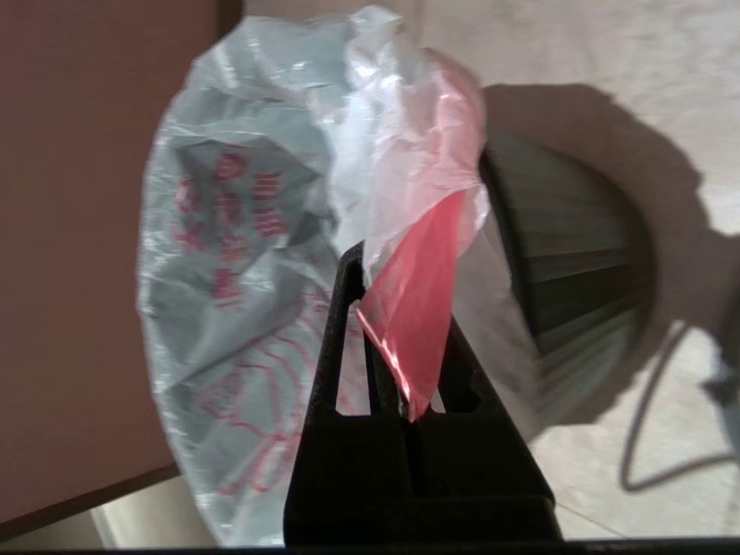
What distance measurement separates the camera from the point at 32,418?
56.0 centimetres

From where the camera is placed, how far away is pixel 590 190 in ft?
1.26

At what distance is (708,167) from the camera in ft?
1.16

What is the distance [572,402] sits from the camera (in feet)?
1.39

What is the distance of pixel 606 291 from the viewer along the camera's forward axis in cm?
37.6

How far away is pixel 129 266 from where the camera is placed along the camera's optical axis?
0.61 metres

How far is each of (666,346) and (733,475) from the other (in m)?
0.10

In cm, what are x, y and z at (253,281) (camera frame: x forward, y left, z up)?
(28.6, 6.8, -0.2)

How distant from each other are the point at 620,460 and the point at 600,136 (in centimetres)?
25.8

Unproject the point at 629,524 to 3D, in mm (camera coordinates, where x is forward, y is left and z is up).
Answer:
(396, -204, -195)

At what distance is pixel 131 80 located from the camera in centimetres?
57.5

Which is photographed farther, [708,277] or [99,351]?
[99,351]

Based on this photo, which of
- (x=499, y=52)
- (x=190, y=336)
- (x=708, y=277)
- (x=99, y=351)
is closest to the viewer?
(x=190, y=336)

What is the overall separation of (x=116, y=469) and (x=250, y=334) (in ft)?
1.66

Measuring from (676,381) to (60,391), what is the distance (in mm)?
636

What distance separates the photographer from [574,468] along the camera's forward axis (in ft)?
1.39

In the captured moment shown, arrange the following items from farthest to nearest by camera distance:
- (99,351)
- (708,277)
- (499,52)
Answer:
(99,351)
(499,52)
(708,277)

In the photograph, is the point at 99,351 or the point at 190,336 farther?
the point at 99,351

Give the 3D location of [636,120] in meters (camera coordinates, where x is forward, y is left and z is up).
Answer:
(0.385, -0.202, 0.119)

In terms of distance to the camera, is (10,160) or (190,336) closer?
(190,336)

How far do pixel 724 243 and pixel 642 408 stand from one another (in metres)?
0.13

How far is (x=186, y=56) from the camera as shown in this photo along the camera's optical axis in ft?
2.03

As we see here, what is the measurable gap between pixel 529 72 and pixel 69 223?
51.6cm
